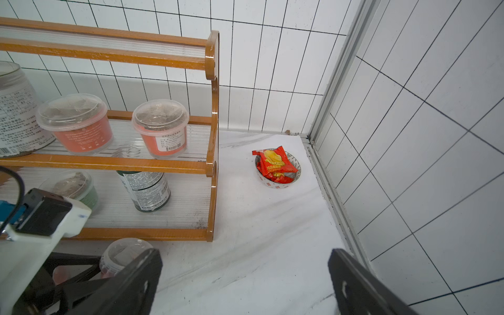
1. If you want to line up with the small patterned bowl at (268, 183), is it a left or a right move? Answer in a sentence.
To center on the small patterned bowl, the arm must translate right.
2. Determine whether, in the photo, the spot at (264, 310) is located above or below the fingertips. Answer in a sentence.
In the photo, the spot at (264, 310) is below the fingertips.
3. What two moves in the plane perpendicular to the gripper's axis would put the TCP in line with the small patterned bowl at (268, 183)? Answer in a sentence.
To line the gripper up with the small patterned bowl at (268, 183) in its own frame, it should move 0.05 meters right and 0.15 meters down.
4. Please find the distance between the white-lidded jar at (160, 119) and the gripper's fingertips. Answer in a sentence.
Right now, the white-lidded jar at (160, 119) is 0.23 meters from the gripper tips.
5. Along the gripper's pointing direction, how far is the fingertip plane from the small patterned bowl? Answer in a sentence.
The remaining forward travel before the fingers are even with the small patterned bowl is 0.29 meters.
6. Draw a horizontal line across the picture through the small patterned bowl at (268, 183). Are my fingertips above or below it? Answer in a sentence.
In the picture, the fingertips are below the small patterned bowl at (268, 183).
